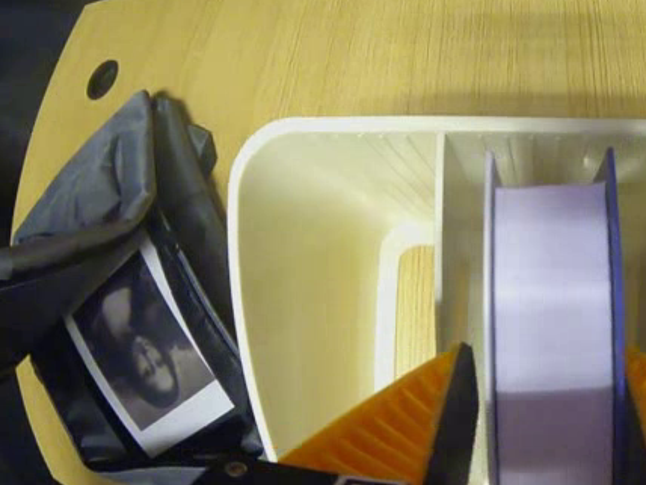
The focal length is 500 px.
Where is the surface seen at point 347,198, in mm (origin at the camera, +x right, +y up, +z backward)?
(14, 28, -272)

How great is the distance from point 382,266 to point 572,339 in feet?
0.740

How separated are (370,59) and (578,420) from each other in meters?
0.361

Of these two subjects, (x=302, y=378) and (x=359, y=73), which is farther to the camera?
(x=359, y=73)

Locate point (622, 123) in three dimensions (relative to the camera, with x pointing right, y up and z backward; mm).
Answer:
(96, 43, -130)

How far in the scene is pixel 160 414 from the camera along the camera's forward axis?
372 millimetres

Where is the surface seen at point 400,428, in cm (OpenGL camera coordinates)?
(1.5, -5.3, -11.2)

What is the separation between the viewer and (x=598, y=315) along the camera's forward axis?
0.388ft

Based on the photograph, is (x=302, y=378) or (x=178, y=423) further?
(x=178, y=423)

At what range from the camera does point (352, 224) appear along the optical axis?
0.982ft

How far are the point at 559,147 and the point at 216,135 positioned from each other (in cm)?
36.1

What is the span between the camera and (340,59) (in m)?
0.400

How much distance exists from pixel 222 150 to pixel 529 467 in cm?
39.3

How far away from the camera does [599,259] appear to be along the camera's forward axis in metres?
0.121

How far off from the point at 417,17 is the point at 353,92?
0.096 metres

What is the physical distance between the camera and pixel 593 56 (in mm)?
301

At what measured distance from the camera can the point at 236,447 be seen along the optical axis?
33.6cm

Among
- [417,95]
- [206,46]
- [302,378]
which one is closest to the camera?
[302,378]

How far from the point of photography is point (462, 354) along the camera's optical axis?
0.487 feet

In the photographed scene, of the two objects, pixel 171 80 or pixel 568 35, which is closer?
pixel 568 35

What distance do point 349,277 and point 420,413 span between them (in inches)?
7.79

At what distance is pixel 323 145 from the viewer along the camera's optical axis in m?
0.188

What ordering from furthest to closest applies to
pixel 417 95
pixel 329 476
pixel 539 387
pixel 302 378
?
pixel 417 95 → pixel 302 378 → pixel 539 387 → pixel 329 476
